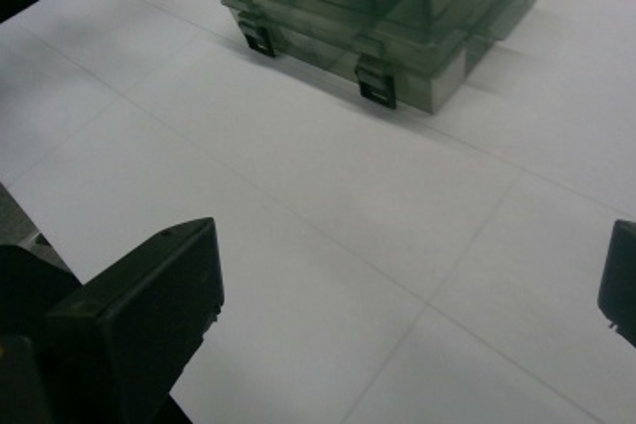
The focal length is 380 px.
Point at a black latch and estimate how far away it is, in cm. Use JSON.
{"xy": [373, 73], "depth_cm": 23.0}
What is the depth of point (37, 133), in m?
0.311
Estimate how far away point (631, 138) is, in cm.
21.0
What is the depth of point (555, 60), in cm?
24.9
